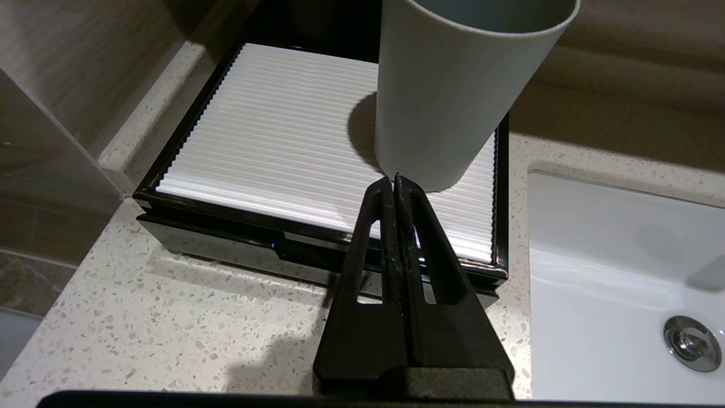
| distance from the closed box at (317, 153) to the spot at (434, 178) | 74 mm |
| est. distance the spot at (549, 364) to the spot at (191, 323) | 336 mm |
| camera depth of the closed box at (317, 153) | 228 mm |
